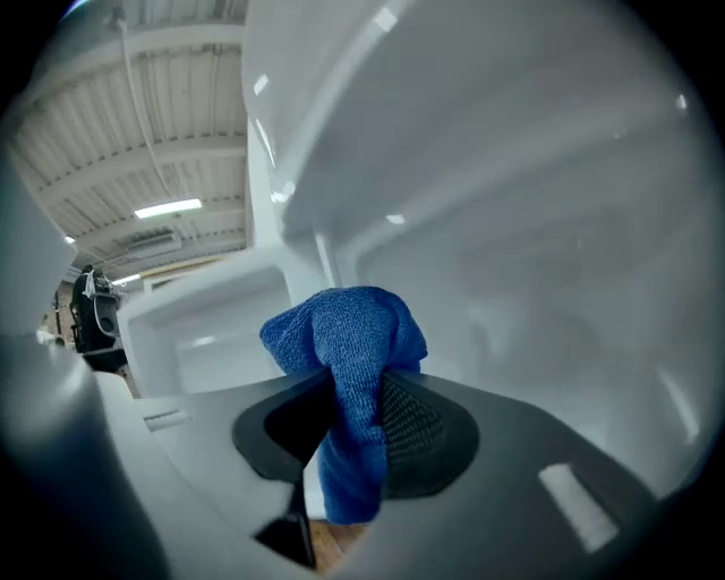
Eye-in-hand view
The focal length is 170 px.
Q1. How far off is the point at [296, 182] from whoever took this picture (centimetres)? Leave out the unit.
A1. 8.0

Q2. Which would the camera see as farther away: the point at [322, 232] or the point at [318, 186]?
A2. point at [322, 232]

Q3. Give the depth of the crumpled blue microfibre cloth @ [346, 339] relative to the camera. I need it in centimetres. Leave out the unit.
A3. 9.0

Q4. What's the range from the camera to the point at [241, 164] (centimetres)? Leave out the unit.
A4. 222.1

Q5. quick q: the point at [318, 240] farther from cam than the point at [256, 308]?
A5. No

